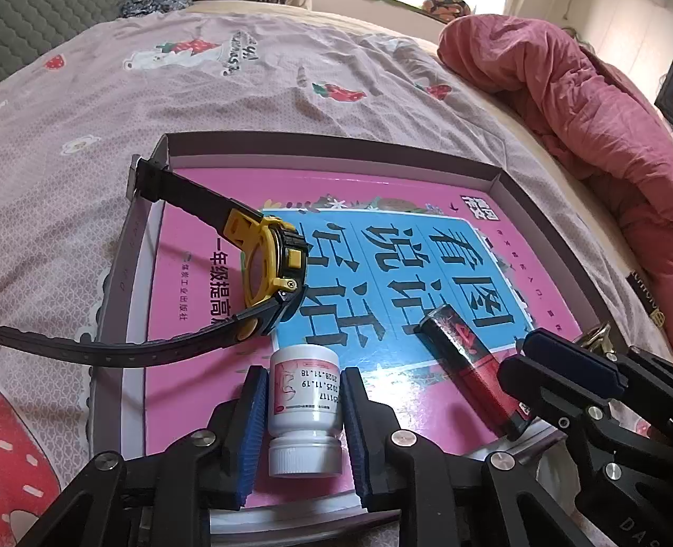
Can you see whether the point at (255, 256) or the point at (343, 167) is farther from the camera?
point at (343, 167)
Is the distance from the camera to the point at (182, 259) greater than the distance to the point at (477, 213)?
No
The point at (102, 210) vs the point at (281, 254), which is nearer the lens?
point at (281, 254)
